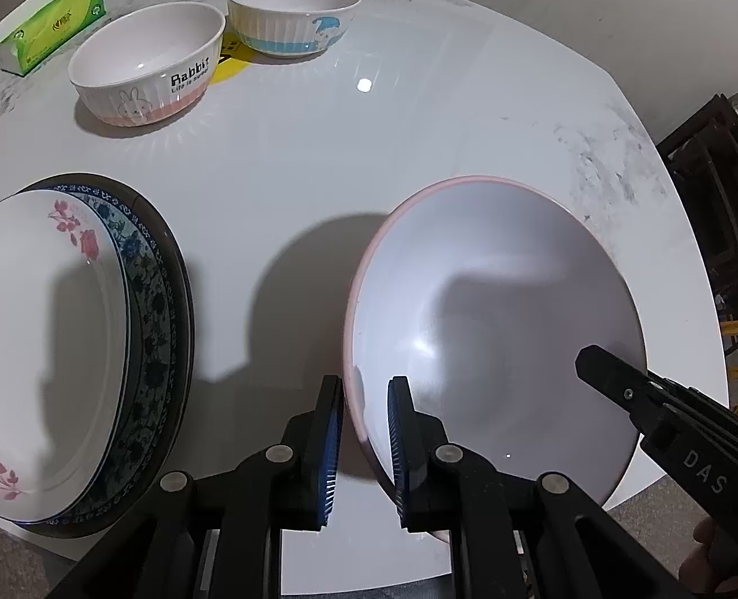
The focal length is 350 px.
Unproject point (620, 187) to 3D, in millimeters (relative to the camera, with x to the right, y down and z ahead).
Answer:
(300, -133, 322)

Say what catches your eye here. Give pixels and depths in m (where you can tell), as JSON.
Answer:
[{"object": "blue cartoon bowl", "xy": [293, 13], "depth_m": 0.184}, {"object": "green tissue pack", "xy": [51, 25]}, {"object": "blue-patterned plate", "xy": [154, 309], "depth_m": 0.142}, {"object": "marble table", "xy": [427, 138], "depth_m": 0.249}, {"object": "pink Rabbit bowl", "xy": [149, 64], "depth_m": 0.190}, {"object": "yellow sticker", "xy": [232, 62], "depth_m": 0.231}]

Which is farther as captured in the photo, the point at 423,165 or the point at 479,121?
the point at 479,121

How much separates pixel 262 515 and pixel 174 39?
307 millimetres

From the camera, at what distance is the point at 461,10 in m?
0.38

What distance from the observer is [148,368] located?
0.13m

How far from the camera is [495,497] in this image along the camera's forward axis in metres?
0.06

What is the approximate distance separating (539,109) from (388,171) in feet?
0.79

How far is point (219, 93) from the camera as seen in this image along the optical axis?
21.6cm

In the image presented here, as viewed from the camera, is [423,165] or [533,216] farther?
[423,165]

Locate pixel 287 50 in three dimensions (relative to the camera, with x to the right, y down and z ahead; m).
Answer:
(-0.065, -0.200, 0.223)

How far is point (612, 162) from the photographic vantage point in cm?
33.6

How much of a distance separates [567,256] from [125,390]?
0.699 ft

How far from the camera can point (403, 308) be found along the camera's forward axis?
0.17 m

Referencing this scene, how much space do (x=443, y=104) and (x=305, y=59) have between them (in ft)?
0.42

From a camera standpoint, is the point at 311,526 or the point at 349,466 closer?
the point at 311,526

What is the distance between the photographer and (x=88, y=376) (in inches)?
5.21

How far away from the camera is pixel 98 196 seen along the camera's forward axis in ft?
0.48
